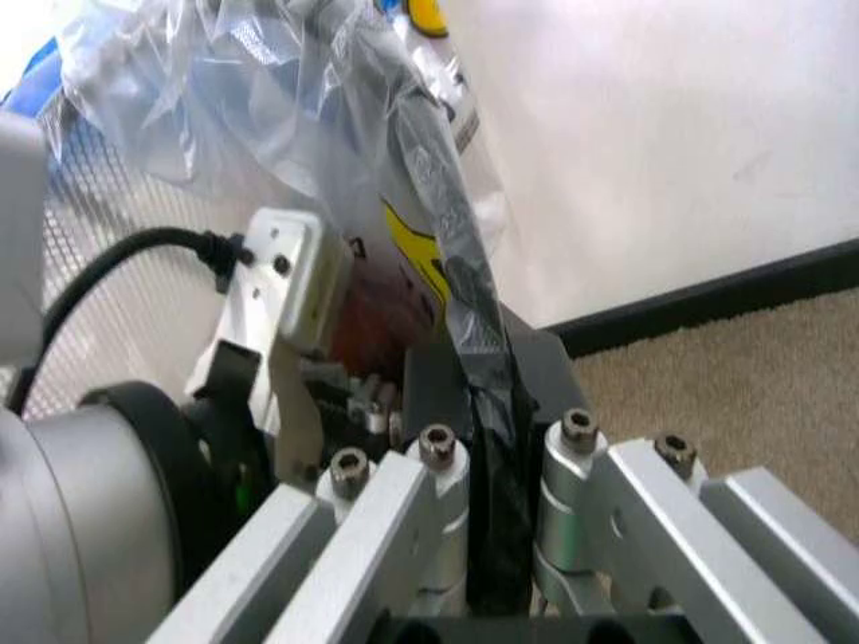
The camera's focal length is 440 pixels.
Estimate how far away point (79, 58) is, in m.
0.139
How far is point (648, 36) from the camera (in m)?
0.355
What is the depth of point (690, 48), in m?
0.359
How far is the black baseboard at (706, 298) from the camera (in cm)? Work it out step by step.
Actual span: about 4.2 cm
Endpoints: (703, 283), (712, 319)
Span in pixels = sqrt((712 - 703)^2 + (319 - 283)^2) = 37 px
Depth = focal length * actual span / span in pixels = 440 * 4.2 / 37 = 49.9 cm
